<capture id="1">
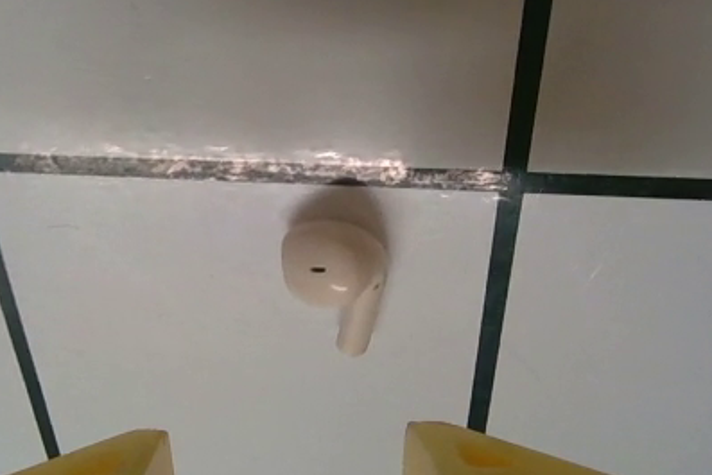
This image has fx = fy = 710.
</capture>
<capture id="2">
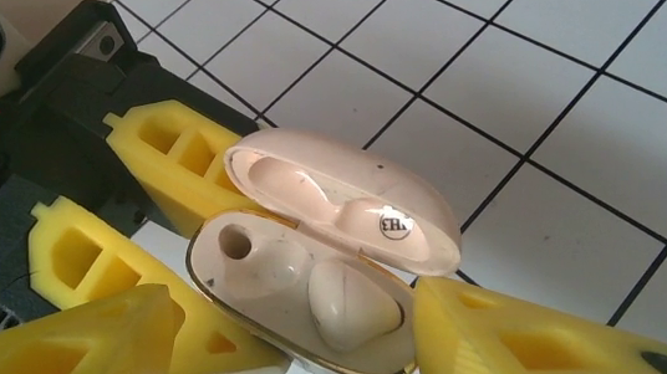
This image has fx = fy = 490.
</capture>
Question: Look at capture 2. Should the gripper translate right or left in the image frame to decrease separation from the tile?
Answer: right

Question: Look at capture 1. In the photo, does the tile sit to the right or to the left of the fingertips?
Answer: left

